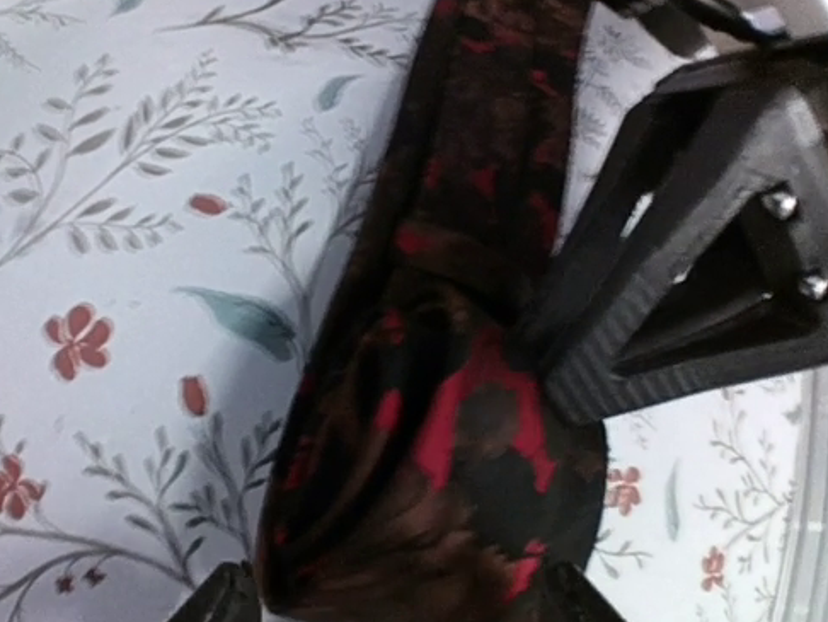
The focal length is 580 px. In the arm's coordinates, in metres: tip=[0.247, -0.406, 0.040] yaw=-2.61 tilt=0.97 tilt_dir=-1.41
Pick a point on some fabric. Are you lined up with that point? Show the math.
Fabric: at (428, 479)
Where the gripper would land, going straight down: (397, 591)
Error right in the image ≈ 0.001 m
Error up in the image ≈ 0.020 m
Image right, in the arm's axes = (cos(yaw), sin(yaw)) = (cos(-2.61), sin(-2.61)) = (-0.862, -0.507)
Image up, in the arm's axes = (-sin(yaw), cos(yaw)) = (0.507, -0.862)
Move = error right × image right + error up × image up = 0.001 × (-0.862, -0.507) + 0.020 × (0.507, -0.862) = (0.009, -0.018) m
Target = tip + move = (0.247, -0.406) + (0.009, -0.018) = (0.256, -0.424) m
Distance to move = √(0.009² + (-0.018)²) = 0.02012 m
Lined up (within 0.02 m)? 0.02012 ≥ 0.02, so no
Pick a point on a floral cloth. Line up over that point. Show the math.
Floral cloth: at (121, 130)
Where the gripper would land, going straight down: (397, 591)
Error right in the image ≈ -0.065 m
Error up in the image ≈ 0.104 m
Image right, in the arm's axes = (cos(yaw), sin(yaw)) = (cos(-2.61), sin(-2.61)) = (-0.862, -0.507)
Image up, in the arm's axes = (-sin(yaw), cos(yaw)) = (0.507, -0.862)
Move = error right × image right + error up × image up = -0.065 × (-0.862, -0.507) + 0.104 × (0.507, -0.862) = (0.109, -0.057) m
Target = tip + move = (0.247, -0.406) + (0.109, -0.057) = (0.356, -0.463) m
Distance to move = √(0.109² + (-0.057)²) = 0.123 m
Lined up already (within 0.02 m)? 0.123 ≥ 0.02, so no
